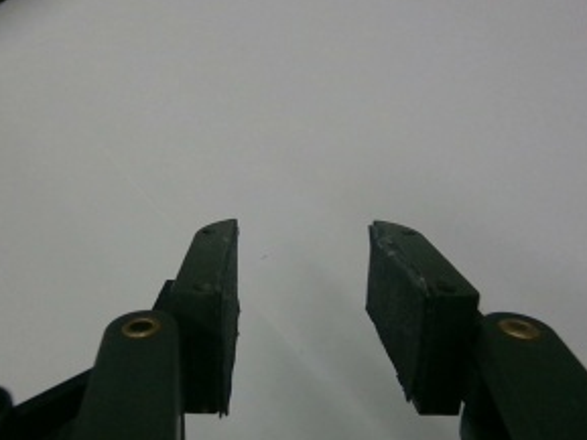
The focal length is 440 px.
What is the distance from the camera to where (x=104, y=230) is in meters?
0.206

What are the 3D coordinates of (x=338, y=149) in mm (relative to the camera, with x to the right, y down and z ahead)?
(20, -33, 206)

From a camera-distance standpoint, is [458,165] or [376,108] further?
[376,108]

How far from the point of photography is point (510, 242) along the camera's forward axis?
165mm

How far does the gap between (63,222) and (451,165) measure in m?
0.184

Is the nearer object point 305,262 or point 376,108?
point 305,262

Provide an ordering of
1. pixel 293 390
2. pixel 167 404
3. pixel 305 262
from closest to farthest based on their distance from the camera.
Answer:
pixel 167 404 → pixel 293 390 → pixel 305 262

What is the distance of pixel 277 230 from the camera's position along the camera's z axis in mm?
187

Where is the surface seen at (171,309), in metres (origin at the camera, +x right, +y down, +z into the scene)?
(-0.021, 0.015, 0.073)

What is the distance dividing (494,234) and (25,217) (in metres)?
0.220

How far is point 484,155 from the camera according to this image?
0.621 feet

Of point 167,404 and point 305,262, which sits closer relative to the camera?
point 167,404

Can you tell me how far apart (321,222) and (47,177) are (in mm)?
157

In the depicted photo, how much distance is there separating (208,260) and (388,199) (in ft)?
0.382

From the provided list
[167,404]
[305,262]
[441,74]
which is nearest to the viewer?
[167,404]

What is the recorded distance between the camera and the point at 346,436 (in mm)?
138

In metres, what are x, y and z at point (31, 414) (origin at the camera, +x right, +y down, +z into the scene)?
(-0.037, 0.027, 0.059)

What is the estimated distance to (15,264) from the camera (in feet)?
0.671

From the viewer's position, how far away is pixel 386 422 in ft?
0.455

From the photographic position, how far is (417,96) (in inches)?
8.50

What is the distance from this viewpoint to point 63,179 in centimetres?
23.2
